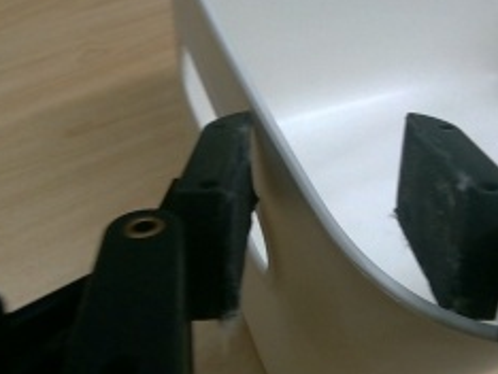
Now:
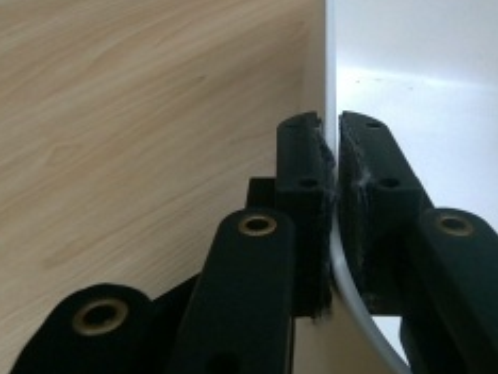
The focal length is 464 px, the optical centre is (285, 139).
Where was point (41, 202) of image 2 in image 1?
[70, 88]
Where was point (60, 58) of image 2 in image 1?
out of view
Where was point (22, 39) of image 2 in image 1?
out of view
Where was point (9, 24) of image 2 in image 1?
out of view
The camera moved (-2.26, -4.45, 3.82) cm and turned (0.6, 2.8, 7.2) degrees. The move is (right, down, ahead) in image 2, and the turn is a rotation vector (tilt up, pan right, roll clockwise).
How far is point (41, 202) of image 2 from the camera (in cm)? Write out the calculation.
In image 1: (70, 88)
Lens distortion: small
With the camera's turn undone = (70, 88) rotated by (-0.6, -2.8, -7.2) degrees = (37, 121)
Parallax in y = 121 - 202 = -81 px
Pixels from centre = 121 - 139 = -18 px
Depth = (focal length × move down - pixels from centre × move ahead) / parallax = (464 × (-4.45) - (-18) × 3.82) / (-81) = (-2064.8 - (-68.76)) / (-81) = -1996.04 / (-81) = 24.6 cm
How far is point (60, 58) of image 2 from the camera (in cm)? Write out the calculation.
In image 1: out of view, so can't triangulate
Estimated depth ≈ 31.5 cm
